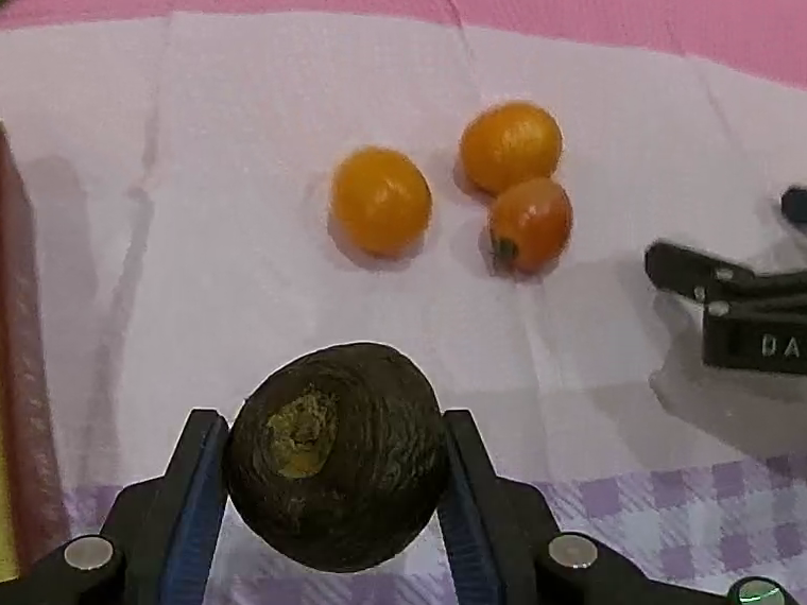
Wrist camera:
**Question:** Mirror the photo across its vertical centre line. From the reddish-orange fruit at (533, 212), which way is the larger orange at (379, 197) now, left or right?
**Answer:** Right

**Question:** Suppose the photo is turned upside down. Does the dark round fruit at (338, 451) end up nearer the bottom than the larger orange at (379, 197)?
**Answer:** No

**Question:** For a viewer looking at a mirror reflection of this photo, which item sits on the left-hand side, the reddish-orange fruit at (533, 212) or the dark round fruit at (338, 451)?
**Answer:** The reddish-orange fruit

**Question:** If a lamp at the camera lit two equally pale objects, which would get more light, the dark round fruit at (338, 451) or the larger orange at (379, 197)?
**Answer:** The dark round fruit

